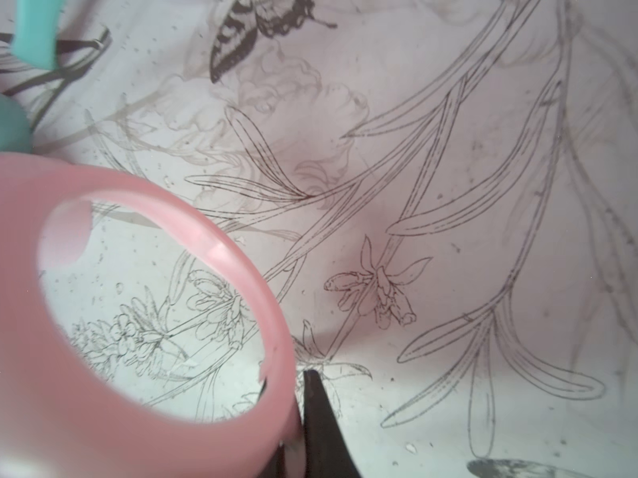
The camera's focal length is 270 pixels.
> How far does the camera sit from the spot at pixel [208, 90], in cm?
14
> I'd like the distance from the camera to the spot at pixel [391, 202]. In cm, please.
12
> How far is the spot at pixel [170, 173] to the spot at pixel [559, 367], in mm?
194
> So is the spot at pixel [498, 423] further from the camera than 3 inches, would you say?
yes
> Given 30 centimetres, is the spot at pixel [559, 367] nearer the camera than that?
yes
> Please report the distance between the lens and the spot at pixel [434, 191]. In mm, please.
120
